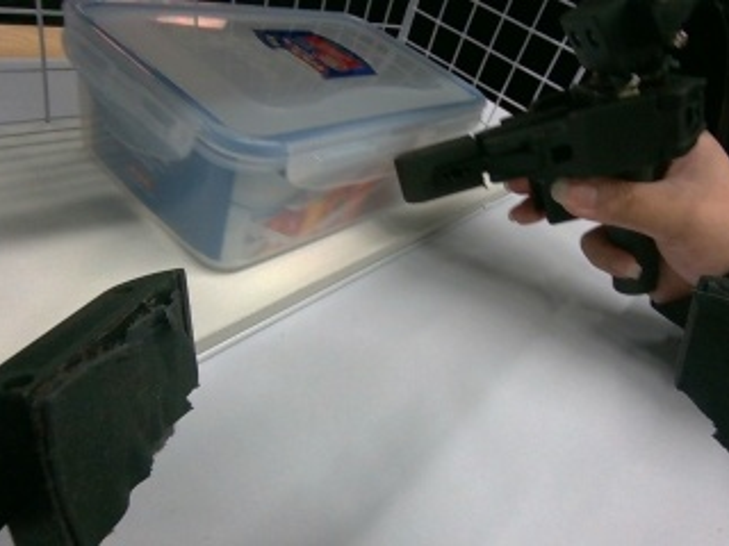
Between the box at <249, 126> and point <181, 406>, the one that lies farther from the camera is the box at <249, 126>.
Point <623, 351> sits 29.4 cm from the camera.
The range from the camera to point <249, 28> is 25.4 cm.
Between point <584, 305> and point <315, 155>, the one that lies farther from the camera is point <584, 305>.
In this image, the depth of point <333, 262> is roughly 25.1 cm.
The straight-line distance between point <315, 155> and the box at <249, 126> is 3.1 cm.
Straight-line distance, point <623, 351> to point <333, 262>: 18.6 cm.
